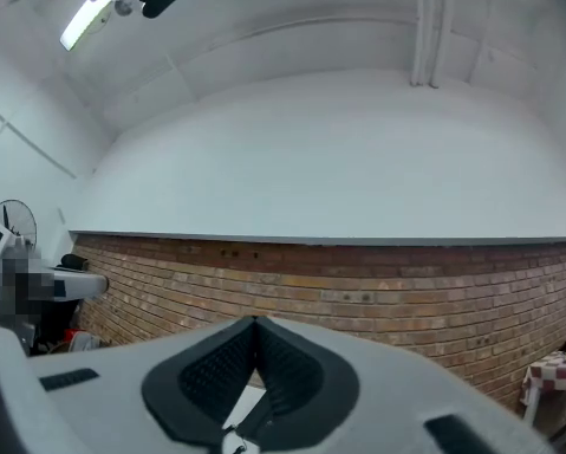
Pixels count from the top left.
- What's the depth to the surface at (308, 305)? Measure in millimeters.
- 768 millimeters
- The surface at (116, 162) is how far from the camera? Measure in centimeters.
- 161.2 centimeters
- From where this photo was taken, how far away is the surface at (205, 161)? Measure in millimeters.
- 1136 millimeters
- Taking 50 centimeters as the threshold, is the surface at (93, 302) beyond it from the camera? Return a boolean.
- True
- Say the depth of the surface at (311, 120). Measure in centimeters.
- 110.4 centimeters
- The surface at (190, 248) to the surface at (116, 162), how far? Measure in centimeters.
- 190.0 centimeters
